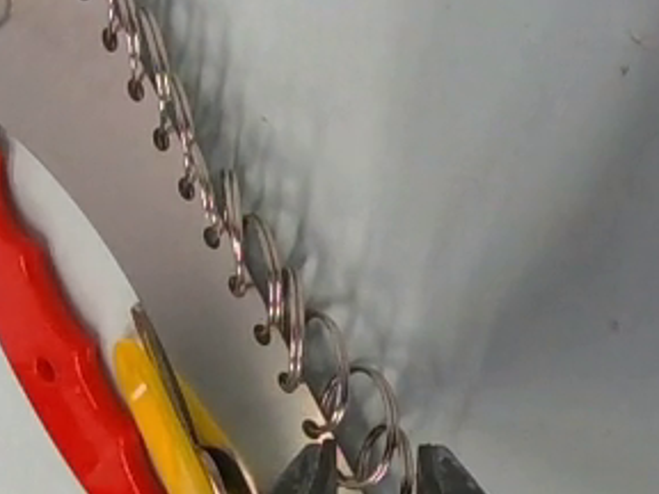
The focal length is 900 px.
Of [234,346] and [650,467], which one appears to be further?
[234,346]

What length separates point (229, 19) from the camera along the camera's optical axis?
0.170m

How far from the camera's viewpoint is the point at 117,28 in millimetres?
175

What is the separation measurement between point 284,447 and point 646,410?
7.1 centimetres

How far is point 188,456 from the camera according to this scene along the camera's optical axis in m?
0.189

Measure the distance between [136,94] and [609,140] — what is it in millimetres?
88

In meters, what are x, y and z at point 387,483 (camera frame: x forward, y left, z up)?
(0.169, -0.011, -0.046)

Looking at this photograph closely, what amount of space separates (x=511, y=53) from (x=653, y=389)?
5.7 centimetres

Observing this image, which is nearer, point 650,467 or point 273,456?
point 650,467

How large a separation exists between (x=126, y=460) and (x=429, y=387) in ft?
0.268

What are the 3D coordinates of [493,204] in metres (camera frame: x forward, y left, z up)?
(0.147, -0.027, 0.007)

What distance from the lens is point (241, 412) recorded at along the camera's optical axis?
179 mm

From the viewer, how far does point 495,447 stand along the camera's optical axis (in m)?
0.156

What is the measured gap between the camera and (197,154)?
16.8 cm

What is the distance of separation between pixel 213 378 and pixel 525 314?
67mm

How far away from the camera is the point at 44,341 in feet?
0.693

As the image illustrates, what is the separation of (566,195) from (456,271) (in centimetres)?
2.4

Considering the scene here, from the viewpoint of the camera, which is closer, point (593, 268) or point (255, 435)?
point (593, 268)

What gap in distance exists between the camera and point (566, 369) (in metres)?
0.145

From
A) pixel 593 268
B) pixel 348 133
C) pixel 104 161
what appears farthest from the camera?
pixel 104 161

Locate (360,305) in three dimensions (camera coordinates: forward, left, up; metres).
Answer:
(0.166, -0.006, -0.011)

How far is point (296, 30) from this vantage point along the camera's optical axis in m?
0.162

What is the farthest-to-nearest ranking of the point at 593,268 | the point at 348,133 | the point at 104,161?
1. the point at 104,161
2. the point at 348,133
3. the point at 593,268
